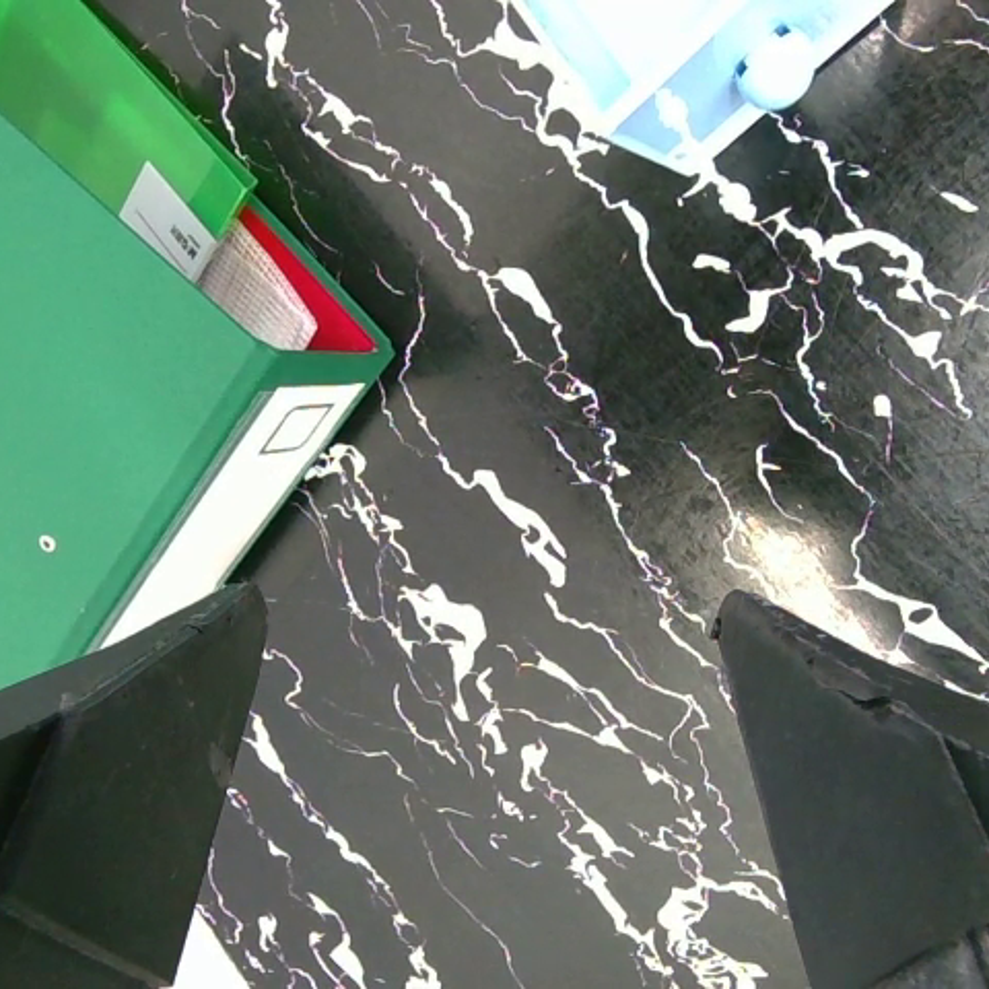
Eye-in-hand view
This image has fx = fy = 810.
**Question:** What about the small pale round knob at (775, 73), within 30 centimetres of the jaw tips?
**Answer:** yep

